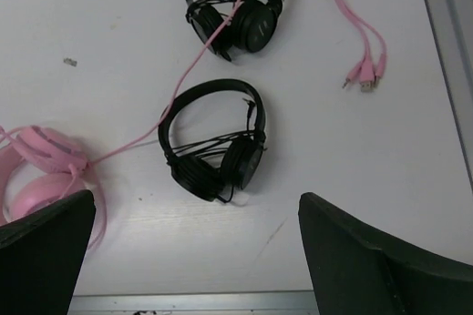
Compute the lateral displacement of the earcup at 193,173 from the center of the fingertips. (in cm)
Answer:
left: 1.4 cm
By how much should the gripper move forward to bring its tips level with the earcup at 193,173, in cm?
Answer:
19.0 cm
